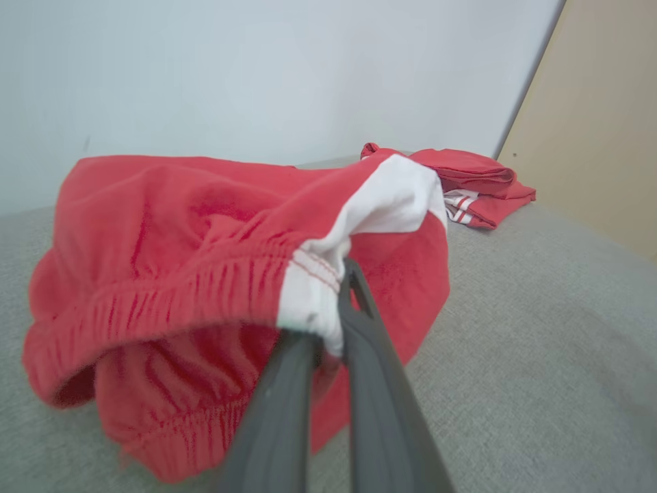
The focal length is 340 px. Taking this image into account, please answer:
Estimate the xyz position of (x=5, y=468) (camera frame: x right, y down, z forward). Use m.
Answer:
(-0.114, 0.078, 0.106)

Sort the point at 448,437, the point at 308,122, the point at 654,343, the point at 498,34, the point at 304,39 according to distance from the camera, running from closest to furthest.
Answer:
the point at 448,437 < the point at 654,343 < the point at 304,39 < the point at 308,122 < the point at 498,34

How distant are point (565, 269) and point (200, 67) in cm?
50.1

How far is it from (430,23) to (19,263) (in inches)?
31.01

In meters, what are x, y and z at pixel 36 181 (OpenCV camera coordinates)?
(-0.338, -0.076, 0.374)

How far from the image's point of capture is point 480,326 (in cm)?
23.1

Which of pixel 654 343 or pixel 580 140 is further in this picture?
pixel 580 140

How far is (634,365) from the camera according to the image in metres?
0.244

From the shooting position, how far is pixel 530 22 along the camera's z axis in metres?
0.941

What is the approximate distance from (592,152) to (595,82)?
0.623 ft

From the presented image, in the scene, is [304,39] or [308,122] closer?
[304,39]

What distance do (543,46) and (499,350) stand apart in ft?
4.070

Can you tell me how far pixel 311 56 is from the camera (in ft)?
1.785

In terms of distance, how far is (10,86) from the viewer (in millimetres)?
323

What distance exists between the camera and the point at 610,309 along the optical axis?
0.973 feet

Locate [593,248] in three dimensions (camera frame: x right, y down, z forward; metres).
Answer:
(0.334, 0.003, 0.409)

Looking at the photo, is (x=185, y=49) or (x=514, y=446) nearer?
(x=514, y=446)

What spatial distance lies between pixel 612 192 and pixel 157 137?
1.144 meters

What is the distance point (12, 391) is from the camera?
127 mm

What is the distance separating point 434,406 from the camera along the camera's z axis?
0.169 m

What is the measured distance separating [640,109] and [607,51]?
184 millimetres

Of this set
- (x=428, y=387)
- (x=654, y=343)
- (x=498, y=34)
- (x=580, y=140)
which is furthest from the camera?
(x=580, y=140)

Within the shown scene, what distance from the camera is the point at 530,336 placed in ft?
0.775
